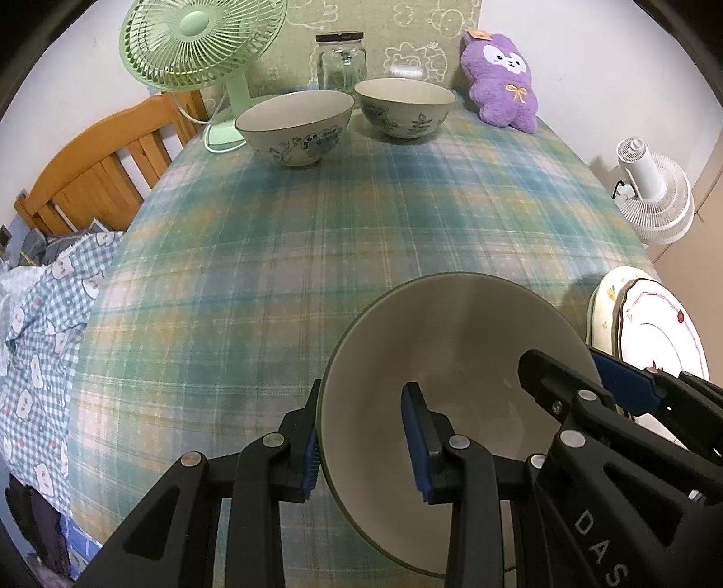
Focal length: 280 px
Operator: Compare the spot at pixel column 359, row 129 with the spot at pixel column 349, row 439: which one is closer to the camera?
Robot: Going with the spot at pixel column 349, row 439.
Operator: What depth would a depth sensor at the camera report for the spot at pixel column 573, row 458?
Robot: Close to 1.6 in.
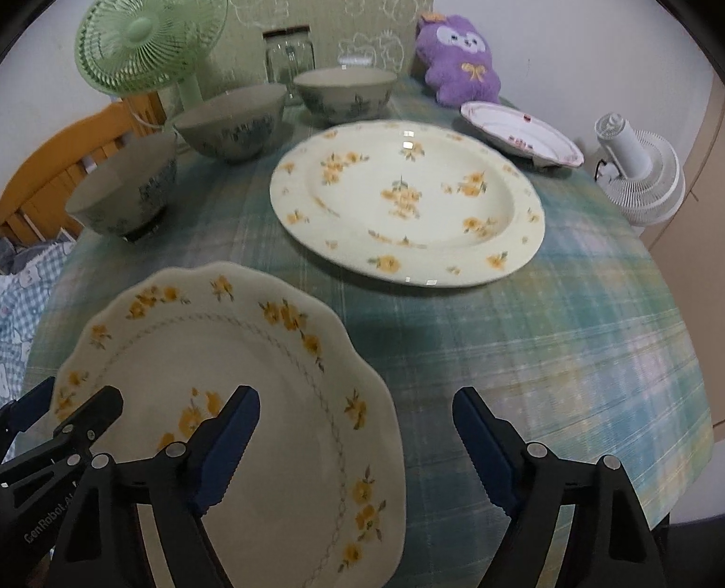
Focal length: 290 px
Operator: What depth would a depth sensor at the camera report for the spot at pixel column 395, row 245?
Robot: Close to 6.2 in.
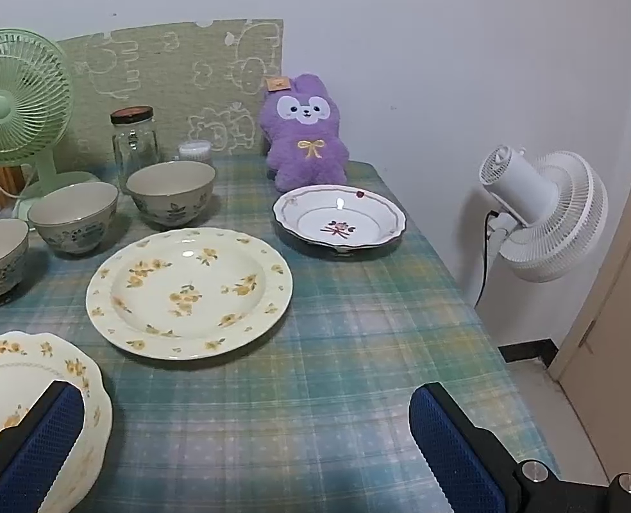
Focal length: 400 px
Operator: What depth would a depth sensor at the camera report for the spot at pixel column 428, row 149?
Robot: Close to 31.9 in.
